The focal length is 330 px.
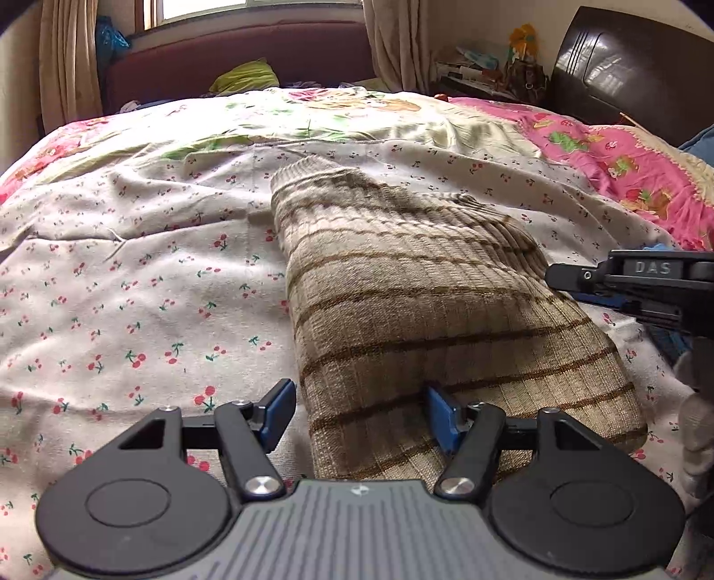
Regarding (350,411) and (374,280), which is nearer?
(350,411)

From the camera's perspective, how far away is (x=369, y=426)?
13.8cm

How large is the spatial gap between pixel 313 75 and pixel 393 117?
1.401 meters

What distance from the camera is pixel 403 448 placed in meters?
0.137

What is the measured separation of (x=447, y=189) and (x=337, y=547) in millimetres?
400

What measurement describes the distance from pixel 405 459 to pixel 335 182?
199 millimetres

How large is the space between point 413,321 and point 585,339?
0.113 metres

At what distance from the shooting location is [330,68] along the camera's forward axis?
5.020 ft

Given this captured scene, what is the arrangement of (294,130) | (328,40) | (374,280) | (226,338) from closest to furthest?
(374,280), (226,338), (294,130), (328,40)

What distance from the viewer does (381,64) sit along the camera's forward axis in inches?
57.71

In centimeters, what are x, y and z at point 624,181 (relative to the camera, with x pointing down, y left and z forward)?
(-26.0, -53.7, 47.5)

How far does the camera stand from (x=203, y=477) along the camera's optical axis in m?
0.058

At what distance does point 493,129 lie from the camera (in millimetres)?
557

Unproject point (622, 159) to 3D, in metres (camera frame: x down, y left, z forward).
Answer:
(-0.323, -0.567, 0.492)

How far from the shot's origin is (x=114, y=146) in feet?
1.486

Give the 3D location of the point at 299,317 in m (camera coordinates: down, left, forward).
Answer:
(0.004, 0.030, 0.162)

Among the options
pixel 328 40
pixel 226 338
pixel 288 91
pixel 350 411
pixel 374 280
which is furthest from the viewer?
pixel 328 40

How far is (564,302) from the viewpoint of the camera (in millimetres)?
191

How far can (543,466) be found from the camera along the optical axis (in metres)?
0.060

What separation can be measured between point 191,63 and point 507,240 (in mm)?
2058

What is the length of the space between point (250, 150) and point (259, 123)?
5.97 inches

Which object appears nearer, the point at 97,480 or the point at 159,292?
the point at 97,480

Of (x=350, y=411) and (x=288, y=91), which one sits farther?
(x=288, y=91)
